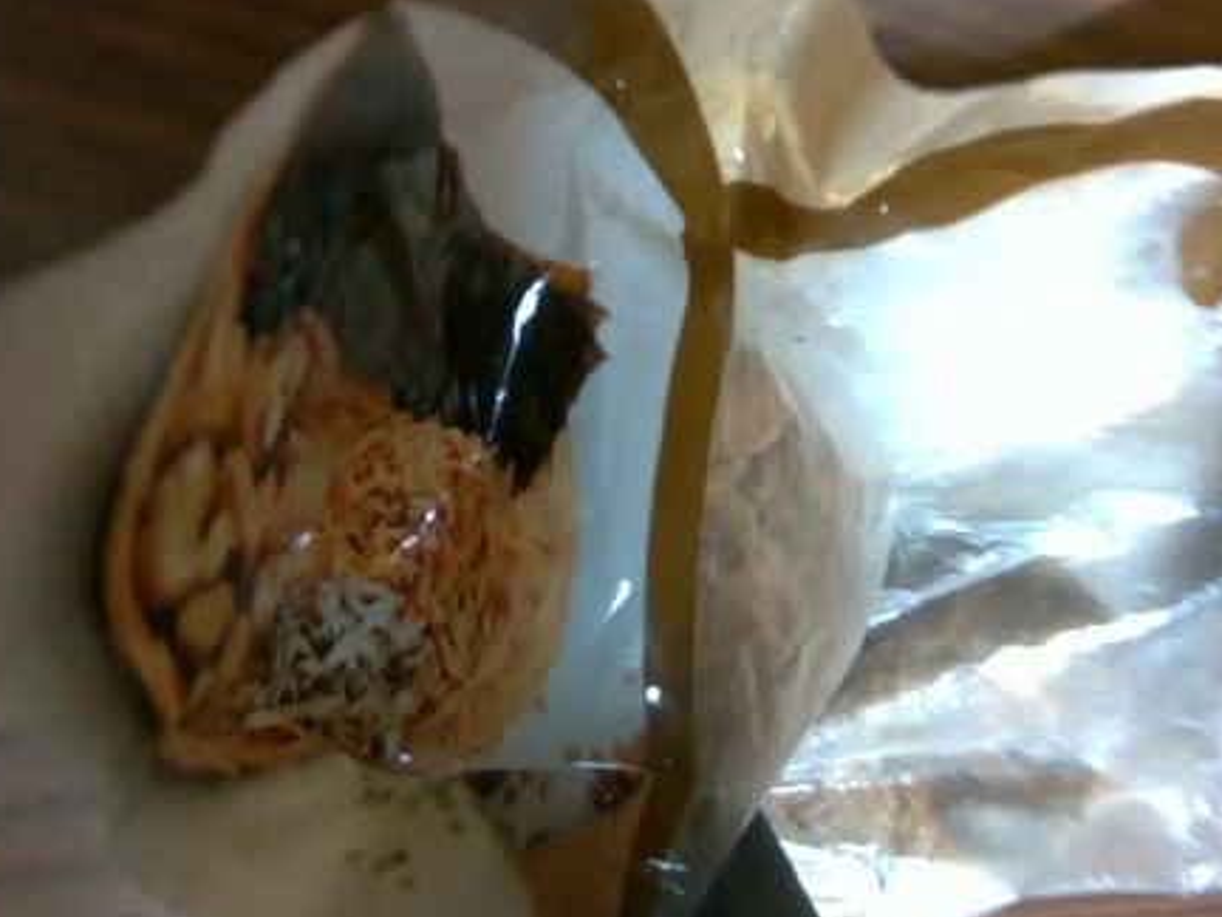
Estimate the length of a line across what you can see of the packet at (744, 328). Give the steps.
Physical size: about 13.6 cm
Opposite edges: (102, 796), (1090, 76)
Size in pixels = sqrt((1090 - 102)^2 + (796 - 76)^2) = 1223 px
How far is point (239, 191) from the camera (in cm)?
7.9
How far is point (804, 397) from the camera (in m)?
0.10
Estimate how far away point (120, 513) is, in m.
0.09
